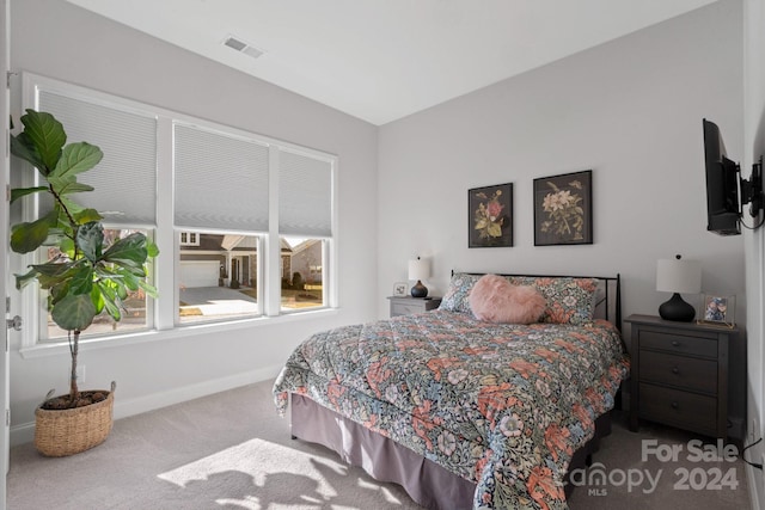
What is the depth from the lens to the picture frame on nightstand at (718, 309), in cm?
250.8
